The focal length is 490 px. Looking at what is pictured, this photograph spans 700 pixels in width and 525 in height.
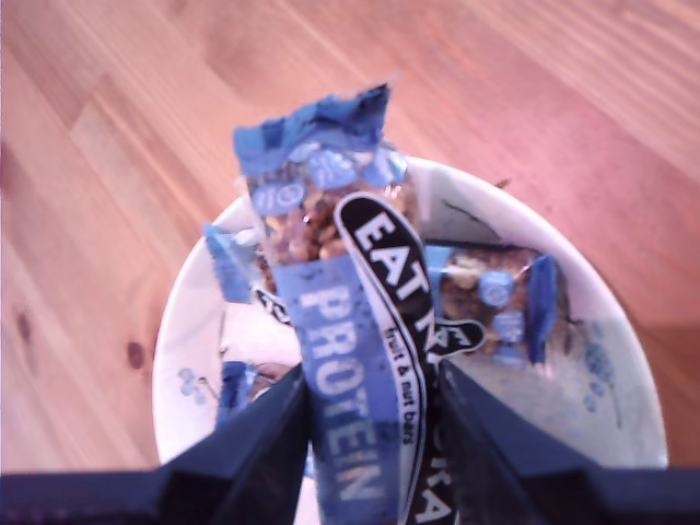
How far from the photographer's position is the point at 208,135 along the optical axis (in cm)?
25.5

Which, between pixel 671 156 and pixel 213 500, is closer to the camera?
pixel 213 500

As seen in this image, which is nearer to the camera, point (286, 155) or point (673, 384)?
point (286, 155)

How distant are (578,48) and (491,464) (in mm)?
154

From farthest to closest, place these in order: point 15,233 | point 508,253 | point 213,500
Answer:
point 15,233, point 508,253, point 213,500

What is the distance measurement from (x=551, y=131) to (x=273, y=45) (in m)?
0.135

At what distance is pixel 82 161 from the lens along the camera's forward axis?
0.983 feet

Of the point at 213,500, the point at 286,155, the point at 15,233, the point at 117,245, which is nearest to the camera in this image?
the point at 213,500

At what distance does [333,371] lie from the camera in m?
0.114

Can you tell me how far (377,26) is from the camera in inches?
8.33

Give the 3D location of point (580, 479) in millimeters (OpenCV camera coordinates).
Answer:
(26, 25, 58)

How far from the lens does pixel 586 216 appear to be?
0.176 meters

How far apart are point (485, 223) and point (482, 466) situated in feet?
0.312

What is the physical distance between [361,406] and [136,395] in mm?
213

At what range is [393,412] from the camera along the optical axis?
11.6 centimetres

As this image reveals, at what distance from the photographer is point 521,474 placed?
0.251 feet

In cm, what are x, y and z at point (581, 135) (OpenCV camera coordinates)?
(7.9, -4.7, 17.7)

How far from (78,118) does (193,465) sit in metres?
0.290

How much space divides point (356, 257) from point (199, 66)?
195mm

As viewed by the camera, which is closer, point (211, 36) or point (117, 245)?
point (211, 36)

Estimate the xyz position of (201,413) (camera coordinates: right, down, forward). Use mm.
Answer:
(-71, 67, 227)

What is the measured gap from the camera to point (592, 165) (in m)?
0.175

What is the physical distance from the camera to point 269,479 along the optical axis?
9.2cm
